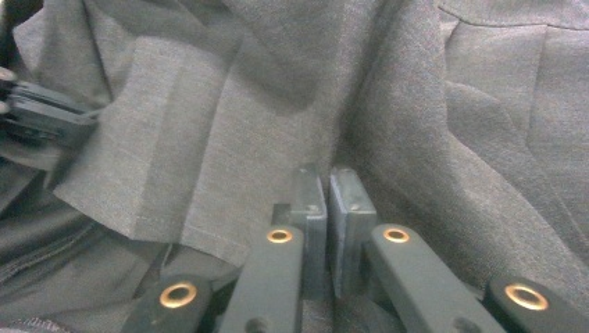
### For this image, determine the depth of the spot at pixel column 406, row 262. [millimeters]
Maybe 61mm.

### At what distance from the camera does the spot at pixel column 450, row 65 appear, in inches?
7.0in.

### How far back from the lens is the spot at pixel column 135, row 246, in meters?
Maybe 0.179m.

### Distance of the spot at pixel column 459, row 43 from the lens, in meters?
Looks like 0.181m.

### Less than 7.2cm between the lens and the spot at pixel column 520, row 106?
no

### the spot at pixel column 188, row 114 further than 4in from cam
yes

